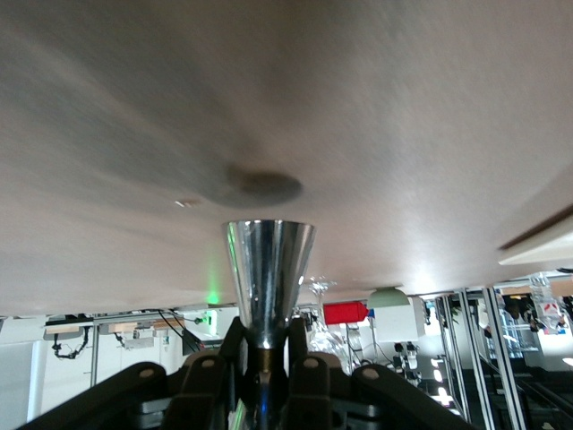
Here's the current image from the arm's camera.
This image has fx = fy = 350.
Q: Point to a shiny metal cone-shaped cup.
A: column 269, row 270
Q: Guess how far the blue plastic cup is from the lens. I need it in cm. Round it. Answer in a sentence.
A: I don't see any blue plastic cup in this image.
